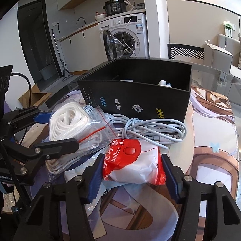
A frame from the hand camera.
Judging by eye, the open black box at 138,96 is 14.0 cm from the camera.
The direct distance between the open black box at 138,96 and point 69,71 works out to 253.8 cm.
The distance from the camera to point 174,195 comes out to 6.2 cm.
From the viewpoint of this photo, point 69,71 is 214.8 cm away.
